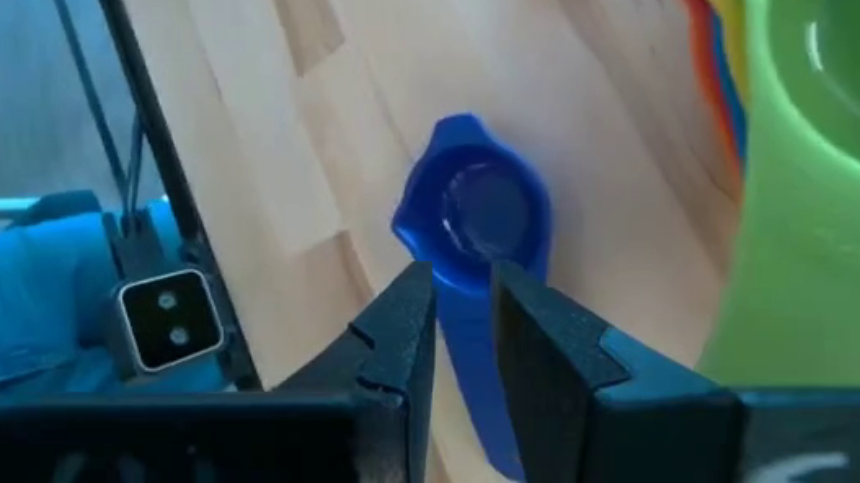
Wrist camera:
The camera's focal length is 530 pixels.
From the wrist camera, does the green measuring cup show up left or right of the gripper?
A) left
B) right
B

